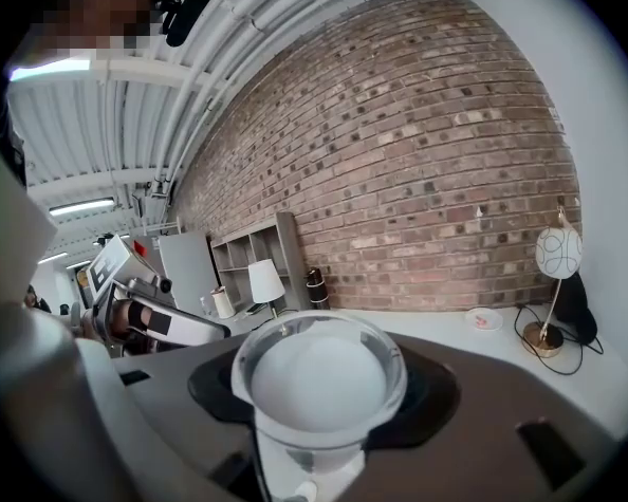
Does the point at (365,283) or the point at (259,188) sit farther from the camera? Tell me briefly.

The point at (259,188) is further away.

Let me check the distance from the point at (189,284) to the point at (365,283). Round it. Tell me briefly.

About 165 cm apart.

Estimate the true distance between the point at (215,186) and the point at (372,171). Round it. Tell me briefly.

It comes to 148 cm.

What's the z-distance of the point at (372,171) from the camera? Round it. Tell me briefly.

61 cm.

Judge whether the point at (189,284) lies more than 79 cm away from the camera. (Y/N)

Y

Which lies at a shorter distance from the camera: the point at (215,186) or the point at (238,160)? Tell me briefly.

The point at (238,160) is closer.

